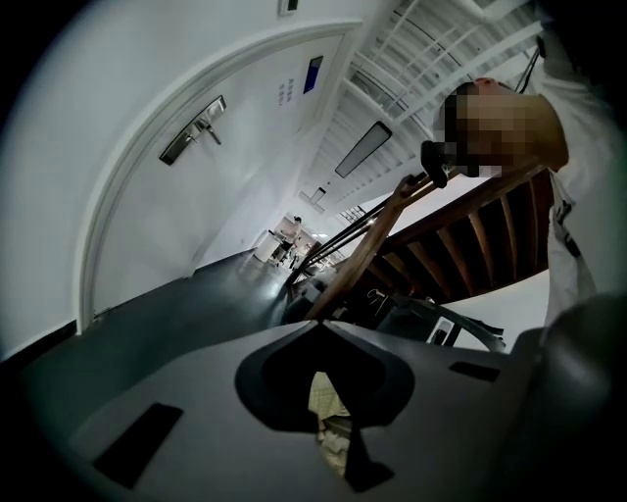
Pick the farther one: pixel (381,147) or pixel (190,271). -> pixel (381,147)
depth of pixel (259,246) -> 3.82 m
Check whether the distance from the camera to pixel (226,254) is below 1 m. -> no
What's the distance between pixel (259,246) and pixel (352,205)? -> 2.60 m
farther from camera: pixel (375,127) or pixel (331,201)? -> pixel (331,201)
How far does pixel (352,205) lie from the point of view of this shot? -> 3.20 m
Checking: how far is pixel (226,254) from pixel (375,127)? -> 2.45 m
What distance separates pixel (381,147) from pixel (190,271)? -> 2.63 m
